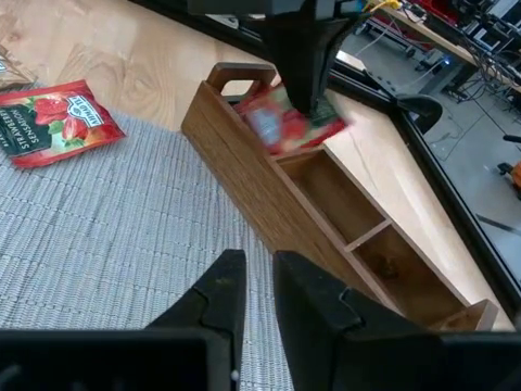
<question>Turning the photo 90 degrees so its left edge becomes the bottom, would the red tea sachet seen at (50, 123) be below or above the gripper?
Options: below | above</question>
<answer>below</answer>
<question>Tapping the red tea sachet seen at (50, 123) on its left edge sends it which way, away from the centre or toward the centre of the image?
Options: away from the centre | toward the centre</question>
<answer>toward the centre</answer>
